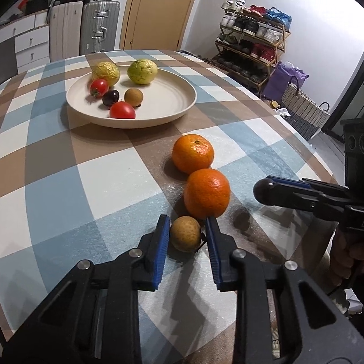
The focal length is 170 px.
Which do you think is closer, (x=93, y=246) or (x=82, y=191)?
(x=93, y=246)

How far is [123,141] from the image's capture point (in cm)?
18.5

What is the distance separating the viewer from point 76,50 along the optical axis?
39.42 inches

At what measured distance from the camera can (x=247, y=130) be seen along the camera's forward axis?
0.26m

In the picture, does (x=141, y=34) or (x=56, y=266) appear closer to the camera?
(x=56, y=266)

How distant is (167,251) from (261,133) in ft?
0.82

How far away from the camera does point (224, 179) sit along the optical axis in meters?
0.13

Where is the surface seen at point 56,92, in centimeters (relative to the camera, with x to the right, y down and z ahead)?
(-23.2, -16.0, 22.2)

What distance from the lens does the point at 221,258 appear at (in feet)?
0.26

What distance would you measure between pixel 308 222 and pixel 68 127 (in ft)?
1.10

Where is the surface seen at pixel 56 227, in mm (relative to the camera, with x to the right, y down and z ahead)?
(-106, 39, 112)

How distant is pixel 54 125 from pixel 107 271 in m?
0.21

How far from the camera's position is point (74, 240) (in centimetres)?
11.2

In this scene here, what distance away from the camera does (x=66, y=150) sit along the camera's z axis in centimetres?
15.9

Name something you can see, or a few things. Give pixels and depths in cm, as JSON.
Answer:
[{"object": "small brown longan", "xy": [185, 234], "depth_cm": 11.6}, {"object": "woven basket", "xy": [303, 109], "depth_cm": 81.1}, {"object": "cream plate", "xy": [175, 97], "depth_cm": 26.3}]

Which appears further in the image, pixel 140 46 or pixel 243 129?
pixel 140 46

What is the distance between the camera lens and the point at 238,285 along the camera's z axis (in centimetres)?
6.6

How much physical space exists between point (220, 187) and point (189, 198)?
25 millimetres
